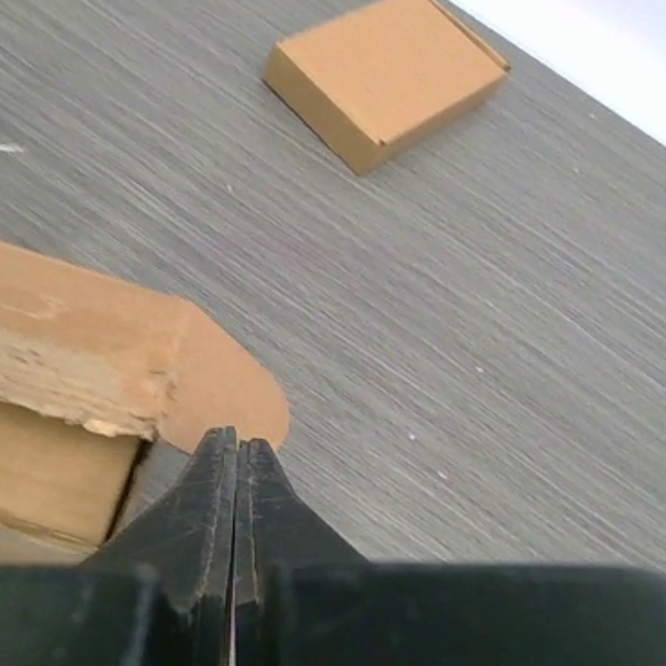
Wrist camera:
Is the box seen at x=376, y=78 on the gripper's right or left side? Right.
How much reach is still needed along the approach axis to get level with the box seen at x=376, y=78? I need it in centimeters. 29.1 cm.
